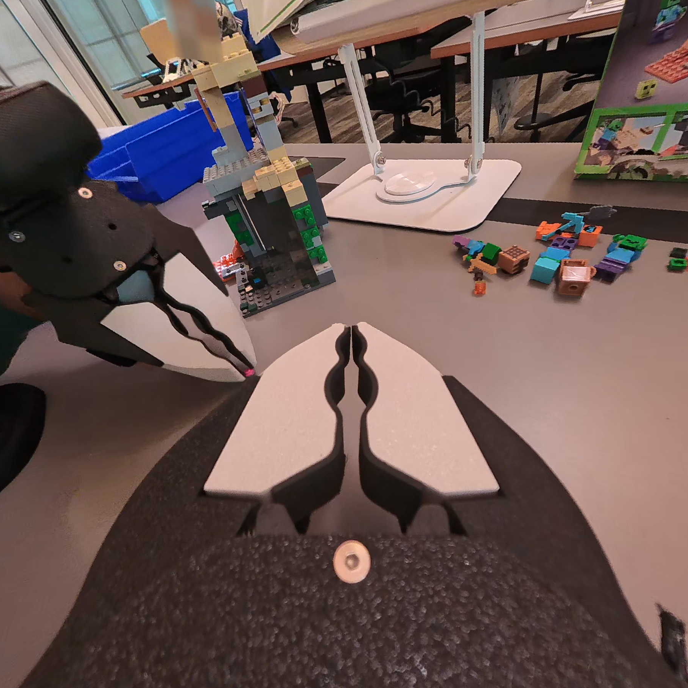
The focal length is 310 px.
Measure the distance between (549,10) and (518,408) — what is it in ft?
5.969

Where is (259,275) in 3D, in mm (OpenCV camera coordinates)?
(-84, -69, 314)

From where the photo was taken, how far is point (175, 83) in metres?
2.599

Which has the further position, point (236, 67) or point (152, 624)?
point (236, 67)

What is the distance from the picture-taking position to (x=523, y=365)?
19.1 centimetres

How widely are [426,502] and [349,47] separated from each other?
0.444 m

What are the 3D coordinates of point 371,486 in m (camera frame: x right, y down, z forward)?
(0.007, 0.034, 0.073)

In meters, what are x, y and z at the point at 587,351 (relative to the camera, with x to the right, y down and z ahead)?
(0.153, 0.005, 0.187)

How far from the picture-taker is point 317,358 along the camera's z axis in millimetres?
104

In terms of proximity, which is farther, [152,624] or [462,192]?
[462,192]

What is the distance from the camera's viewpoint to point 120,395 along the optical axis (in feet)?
0.885

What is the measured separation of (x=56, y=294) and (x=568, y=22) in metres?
1.573

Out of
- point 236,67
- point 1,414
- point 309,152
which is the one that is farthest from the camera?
point 309,152

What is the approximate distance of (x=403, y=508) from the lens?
0.229 ft

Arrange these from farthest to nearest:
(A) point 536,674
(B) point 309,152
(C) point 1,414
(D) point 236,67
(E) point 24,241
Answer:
(B) point 309,152, (C) point 1,414, (D) point 236,67, (E) point 24,241, (A) point 536,674

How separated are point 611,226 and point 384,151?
375mm

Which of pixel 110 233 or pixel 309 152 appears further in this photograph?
pixel 309 152

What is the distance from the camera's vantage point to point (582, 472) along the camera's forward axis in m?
0.146

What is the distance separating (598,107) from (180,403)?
0.446m

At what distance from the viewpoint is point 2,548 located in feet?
0.654

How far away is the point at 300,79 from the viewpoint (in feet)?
6.213

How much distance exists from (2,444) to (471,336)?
36.0cm

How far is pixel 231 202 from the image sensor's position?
0.318 m
